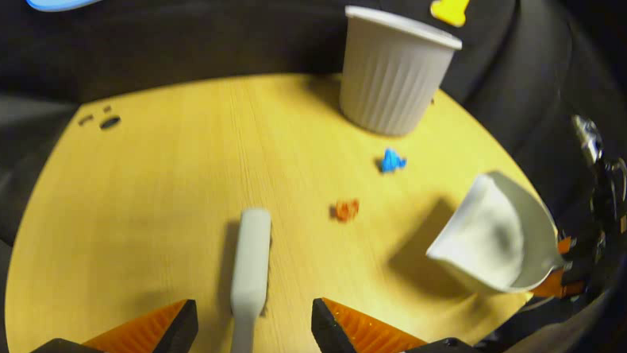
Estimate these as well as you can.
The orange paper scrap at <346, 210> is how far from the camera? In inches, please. 13.0 in from the camera.
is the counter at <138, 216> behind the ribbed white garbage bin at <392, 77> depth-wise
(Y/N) N
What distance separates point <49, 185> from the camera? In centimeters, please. The camera is 25.1 cm from point <49, 185>.
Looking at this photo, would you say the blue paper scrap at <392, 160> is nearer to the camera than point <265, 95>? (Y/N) Y
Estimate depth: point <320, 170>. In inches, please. Roughly 15.5 in from the viewpoint.
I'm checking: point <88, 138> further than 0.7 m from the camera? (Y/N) N
